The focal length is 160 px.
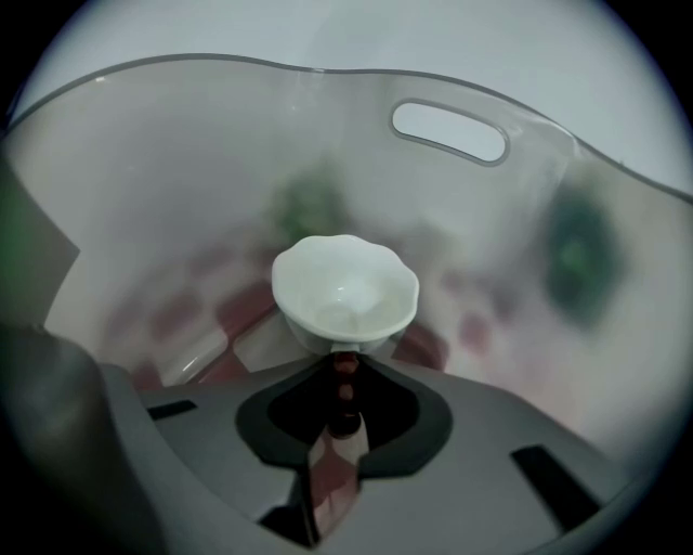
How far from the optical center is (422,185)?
0.11m

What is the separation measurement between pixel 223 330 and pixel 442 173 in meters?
0.27

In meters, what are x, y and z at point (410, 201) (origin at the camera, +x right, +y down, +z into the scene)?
(0.055, -0.060, 0.124)

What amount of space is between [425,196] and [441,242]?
0.04 metres

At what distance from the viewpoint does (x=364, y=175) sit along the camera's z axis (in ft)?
0.44

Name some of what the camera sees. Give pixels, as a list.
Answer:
- basket (344, 291)

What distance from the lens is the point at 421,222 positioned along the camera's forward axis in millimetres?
129

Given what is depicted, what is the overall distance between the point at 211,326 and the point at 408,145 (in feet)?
0.91

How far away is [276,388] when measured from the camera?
0.06 m

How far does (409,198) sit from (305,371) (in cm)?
14.4

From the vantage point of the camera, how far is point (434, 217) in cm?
11.9

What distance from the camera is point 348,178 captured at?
0.15 meters

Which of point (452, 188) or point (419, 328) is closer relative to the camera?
point (452, 188)

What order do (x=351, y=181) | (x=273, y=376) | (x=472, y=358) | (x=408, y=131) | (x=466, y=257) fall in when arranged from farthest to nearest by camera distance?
(x=472, y=358), (x=351, y=181), (x=466, y=257), (x=408, y=131), (x=273, y=376)

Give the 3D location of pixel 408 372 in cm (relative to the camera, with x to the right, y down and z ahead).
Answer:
(3.5, 5.4, 7.7)

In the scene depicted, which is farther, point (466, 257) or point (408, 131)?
point (466, 257)

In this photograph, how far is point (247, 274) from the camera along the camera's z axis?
21.2 cm

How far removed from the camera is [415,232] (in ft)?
0.45
